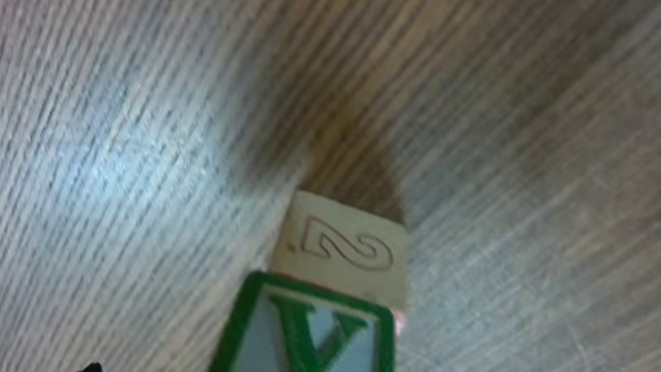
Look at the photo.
Which would the camera see as farther away: the spot at (273, 361) or the spot at (2, 155)?
A. the spot at (273, 361)
B. the spot at (2, 155)
Answer:
B
